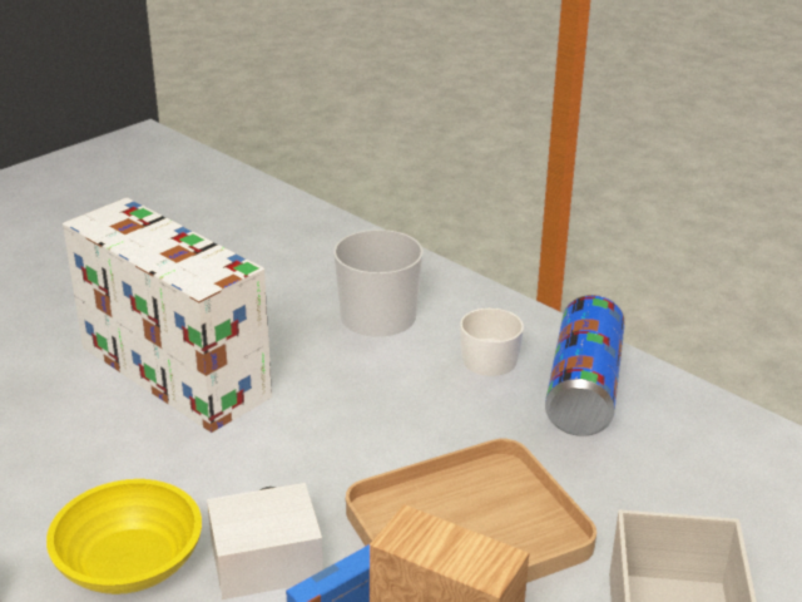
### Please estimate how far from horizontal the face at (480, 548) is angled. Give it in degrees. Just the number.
0

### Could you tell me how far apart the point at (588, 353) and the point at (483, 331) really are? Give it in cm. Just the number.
12.3

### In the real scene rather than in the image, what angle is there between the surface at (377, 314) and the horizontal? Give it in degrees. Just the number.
86

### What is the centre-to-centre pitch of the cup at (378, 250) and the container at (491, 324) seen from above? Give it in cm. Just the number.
11.8

